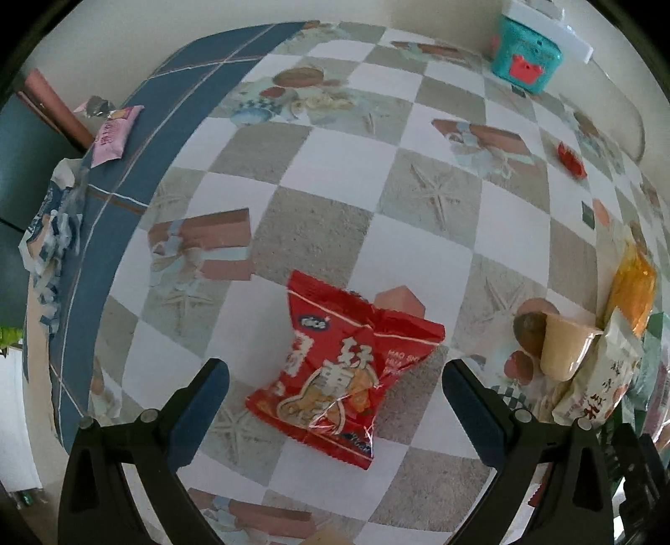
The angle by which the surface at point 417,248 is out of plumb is 90 degrees.
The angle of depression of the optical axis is 74 degrees.
